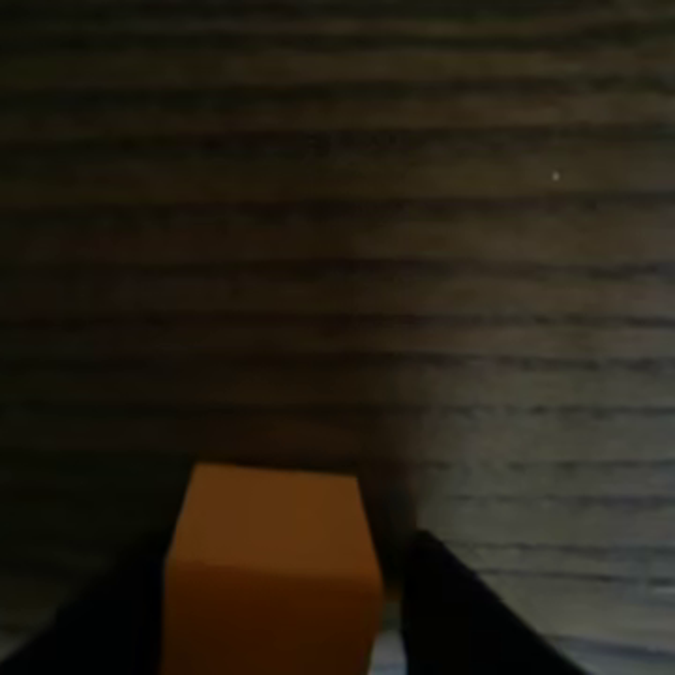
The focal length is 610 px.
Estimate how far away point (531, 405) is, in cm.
9.5
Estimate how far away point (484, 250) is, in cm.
8.9
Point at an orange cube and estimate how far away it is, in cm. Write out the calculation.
Pixel: (272, 584)
Edges: (166, 568), (380, 574)
Size in the image = √((380 − 166)² + (574 − 568)²) = 214 px
Real size ≈ 2.6 cm
Distance from the camera = focal length × real size / size in the image = 610 × 2.6 / 214 = 7.4 cm
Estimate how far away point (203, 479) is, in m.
0.091
